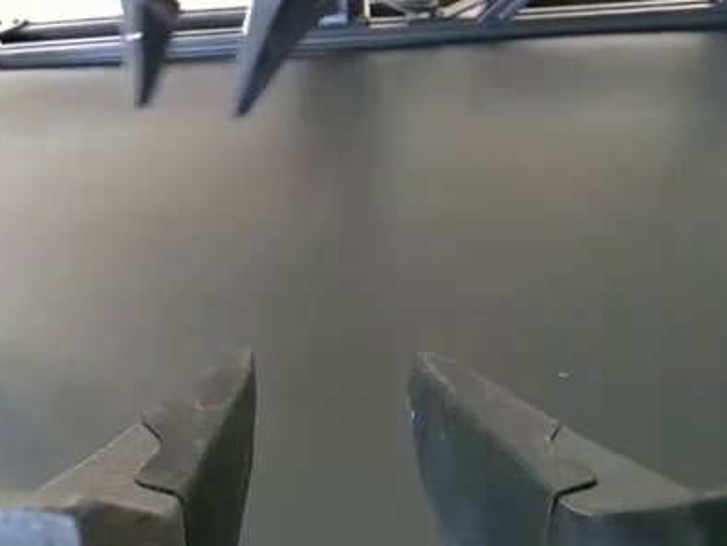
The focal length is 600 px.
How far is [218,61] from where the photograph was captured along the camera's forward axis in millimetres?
527

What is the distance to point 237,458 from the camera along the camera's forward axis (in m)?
0.08

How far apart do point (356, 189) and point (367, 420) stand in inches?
6.74

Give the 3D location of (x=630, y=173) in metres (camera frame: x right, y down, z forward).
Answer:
(0.169, -0.064, 0.403)

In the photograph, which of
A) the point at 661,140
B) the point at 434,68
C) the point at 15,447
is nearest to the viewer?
the point at 15,447

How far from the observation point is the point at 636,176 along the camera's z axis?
402 millimetres

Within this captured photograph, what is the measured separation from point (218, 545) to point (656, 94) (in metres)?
0.49

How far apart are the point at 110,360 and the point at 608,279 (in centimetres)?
27.3

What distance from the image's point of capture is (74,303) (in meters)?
0.33

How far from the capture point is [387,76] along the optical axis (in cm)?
49.8

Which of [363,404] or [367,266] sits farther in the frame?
[367,266]

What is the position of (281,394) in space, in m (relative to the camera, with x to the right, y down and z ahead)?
(-0.041, 0.060, 0.289)

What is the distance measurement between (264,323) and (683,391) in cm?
20.4

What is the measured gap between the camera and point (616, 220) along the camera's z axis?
0.37 meters

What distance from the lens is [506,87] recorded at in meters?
0.48

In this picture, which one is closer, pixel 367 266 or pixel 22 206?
pixel 367 266

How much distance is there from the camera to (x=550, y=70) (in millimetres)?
496

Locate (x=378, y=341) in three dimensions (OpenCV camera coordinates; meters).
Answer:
(0.007, 0.036, 0.311)

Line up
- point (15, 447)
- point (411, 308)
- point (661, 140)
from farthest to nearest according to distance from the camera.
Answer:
point (661, 140) > point (411, 308) > point (15, 447)

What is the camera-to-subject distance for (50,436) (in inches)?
10.70

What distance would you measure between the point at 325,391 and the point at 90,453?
0.12 m

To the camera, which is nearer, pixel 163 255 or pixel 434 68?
pixel 163 255

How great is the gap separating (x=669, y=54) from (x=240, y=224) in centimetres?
37.5
